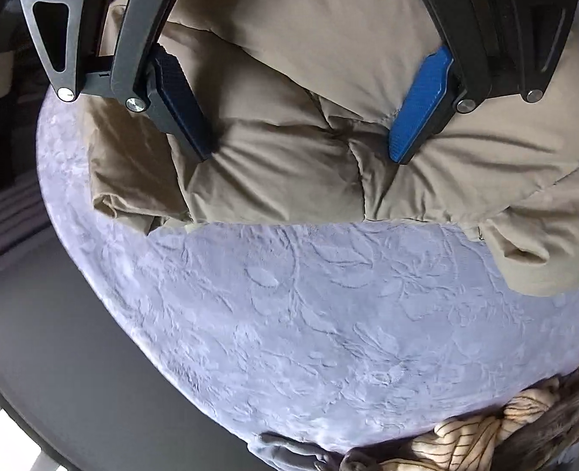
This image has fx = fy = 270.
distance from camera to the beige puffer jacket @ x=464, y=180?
around 4.1 inches
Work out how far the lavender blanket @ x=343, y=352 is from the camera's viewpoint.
around 10.5 inches
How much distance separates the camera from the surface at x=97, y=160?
around 4.1 inches
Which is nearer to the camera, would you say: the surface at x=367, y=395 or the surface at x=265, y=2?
the surface at x=265, y=2
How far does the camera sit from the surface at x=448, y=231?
around 7.2 inches
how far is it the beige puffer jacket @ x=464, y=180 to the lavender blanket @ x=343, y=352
around 8.8 inches
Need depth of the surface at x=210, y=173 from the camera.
around 4.6 inches
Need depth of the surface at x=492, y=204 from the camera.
around 4.2 inches
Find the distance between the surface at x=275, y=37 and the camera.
around 3.4 inches
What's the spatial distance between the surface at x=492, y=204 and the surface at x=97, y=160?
around 8.0 inches
